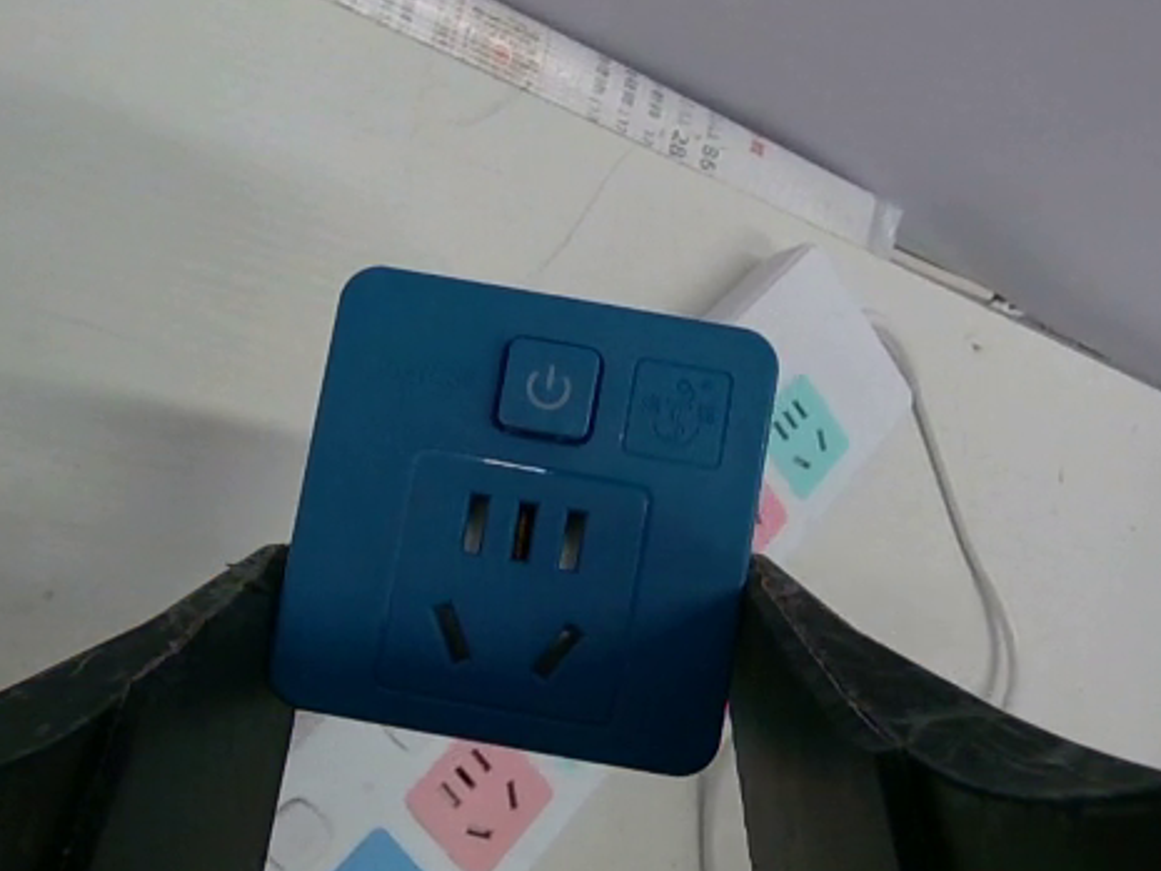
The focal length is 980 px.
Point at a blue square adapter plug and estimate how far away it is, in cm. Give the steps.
Location: (523, 540)
Edge pixels: (488, 741), (563, 298)
Apparent size = √((563 - 488)² + (741 - 298)²) = 449 px
Actual size ≈ 5.9 cm
Distance from the camera = focal length · actual size / apparent size = 980 · 5.9 / 449 = 12.9 cm
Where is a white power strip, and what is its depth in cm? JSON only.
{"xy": [405, 834], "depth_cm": 25.8}
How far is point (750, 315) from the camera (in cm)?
34.2
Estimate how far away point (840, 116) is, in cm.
38.2
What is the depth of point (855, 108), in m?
0.376
